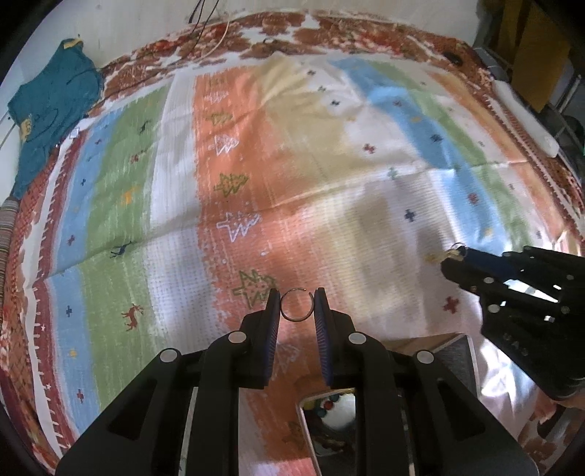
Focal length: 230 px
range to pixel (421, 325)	19.3 centimetres
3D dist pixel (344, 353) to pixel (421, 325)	17.0 centimetres
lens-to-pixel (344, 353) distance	7.2 centimetres
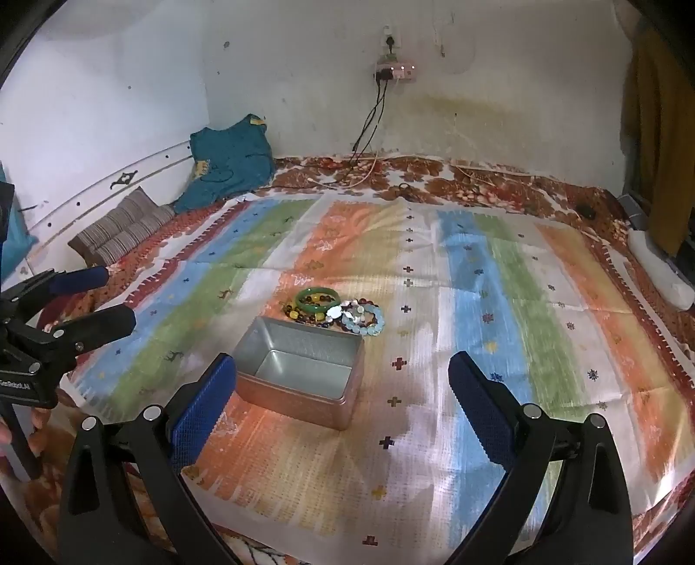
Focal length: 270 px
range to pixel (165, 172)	90.8 centimetres
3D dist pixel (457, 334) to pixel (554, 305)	23.9 centimetres
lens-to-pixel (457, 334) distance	37.5 centimetres
